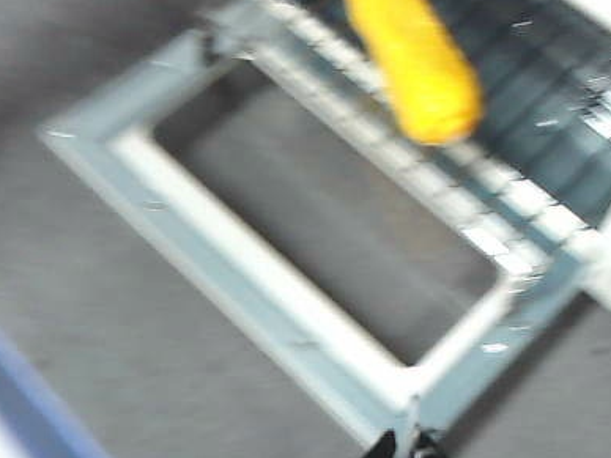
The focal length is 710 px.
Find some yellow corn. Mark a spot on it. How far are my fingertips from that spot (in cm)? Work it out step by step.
Where the fingertips would meet: at (407, 447), depth ≈ 13.4 cm
Yellow corn: at (432, 85), depth ≈ 36.6 cm
Ahead = object depth − fingertip depth = 36.6 − 13.4 = 23.2 cm
Right of the fingertips ≈ 1.3 cm
Down from the fingertips ≈ -14.2 cm
Total distance = √(ahead² + right² + down²) = √(23.2² + 1.3² + (-14.2)²) = 27.2 cm
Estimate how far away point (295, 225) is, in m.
0.450
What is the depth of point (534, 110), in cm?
45.0
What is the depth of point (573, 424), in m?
0.409
